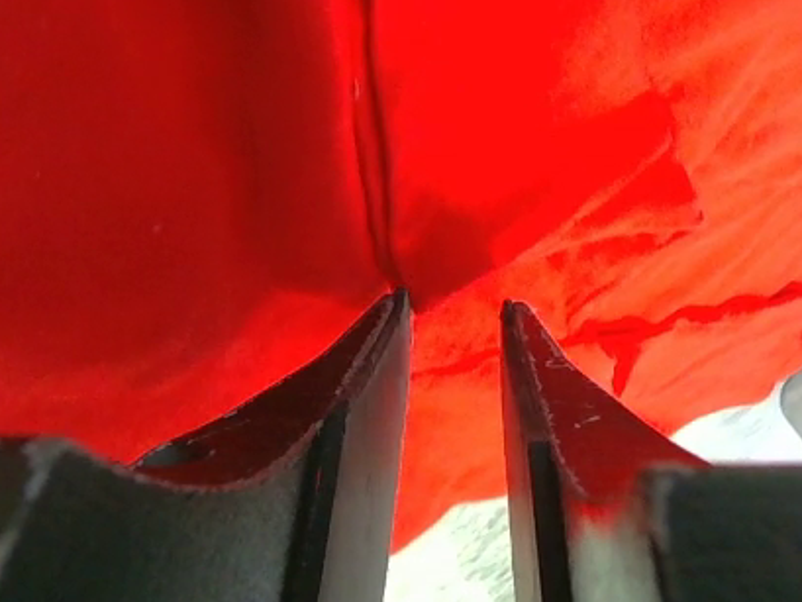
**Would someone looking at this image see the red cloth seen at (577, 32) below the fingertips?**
No.

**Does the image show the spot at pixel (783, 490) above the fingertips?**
No.

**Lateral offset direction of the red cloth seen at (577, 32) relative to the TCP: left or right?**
Right.

